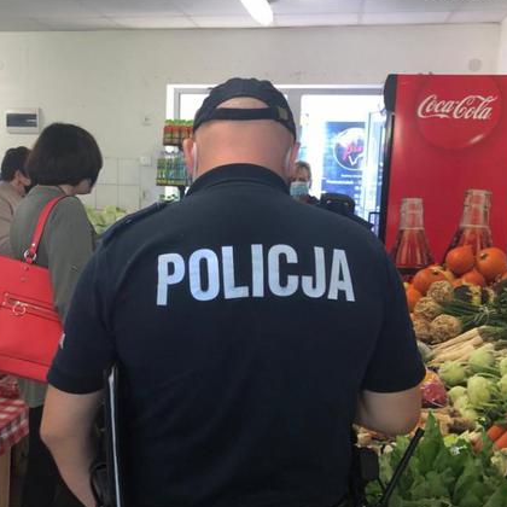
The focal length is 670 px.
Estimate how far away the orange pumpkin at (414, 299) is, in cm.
383.0
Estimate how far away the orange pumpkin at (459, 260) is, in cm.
405.5
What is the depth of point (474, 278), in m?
3.898
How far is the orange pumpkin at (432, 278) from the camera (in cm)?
392.4
